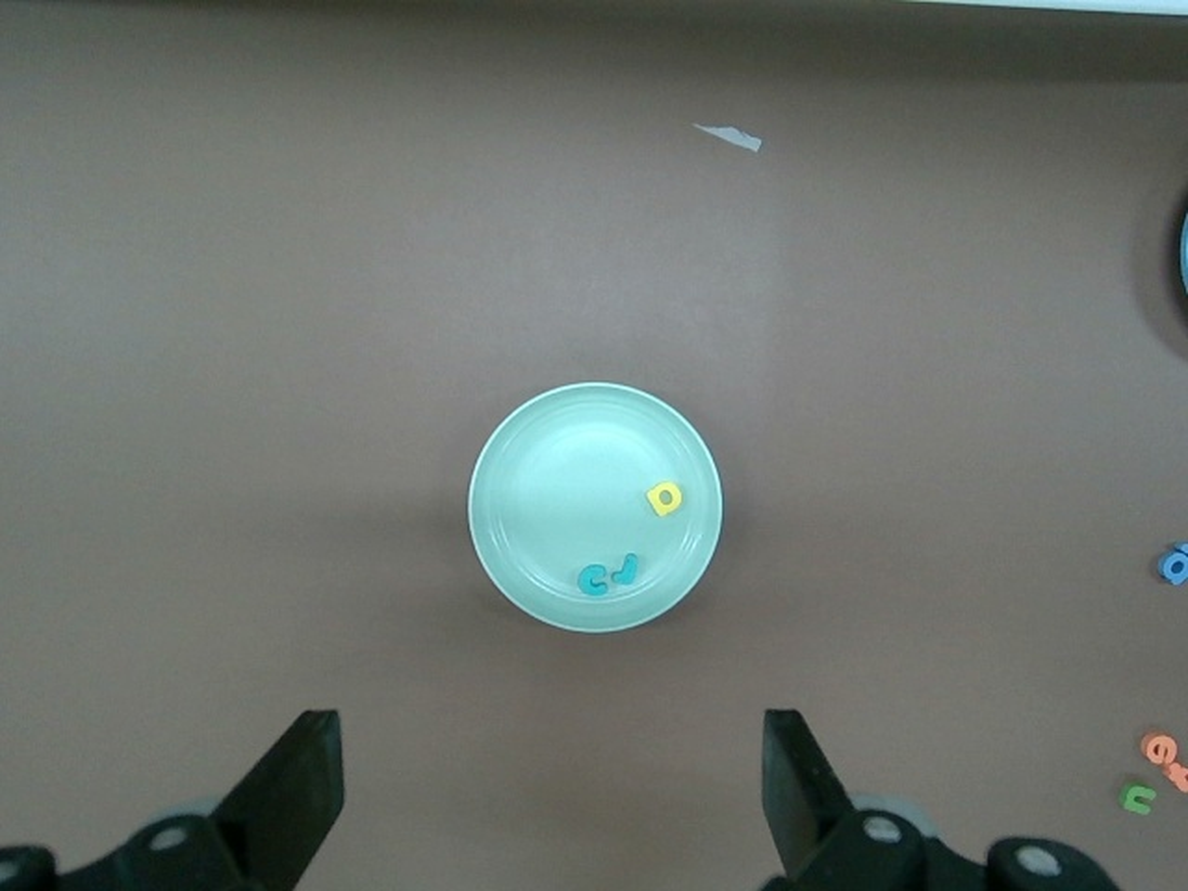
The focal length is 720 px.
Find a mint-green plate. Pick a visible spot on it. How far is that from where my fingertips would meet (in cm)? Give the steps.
Where the fingertips would meet: at (554, 725), depth ~ 16.4 cm
Mint-green plate: at (567, 472), depth ~ 58.1 cm
Forward = object depth - fingertip depth = 58.1 - 16.4 = 41.7 cm
Right of the fingertips ~ -1.6 cm
Down from the fingertips ~ -4.7 cm
Total distance = sqrt(forward**2 + right**2 + down**2) = sqrt(41.7**2 + (-1.6)**2 + (-4.7)**2) = 42.0 cm
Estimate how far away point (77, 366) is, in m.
0.57
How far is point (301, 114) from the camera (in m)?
0.56
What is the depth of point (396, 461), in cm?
58.4
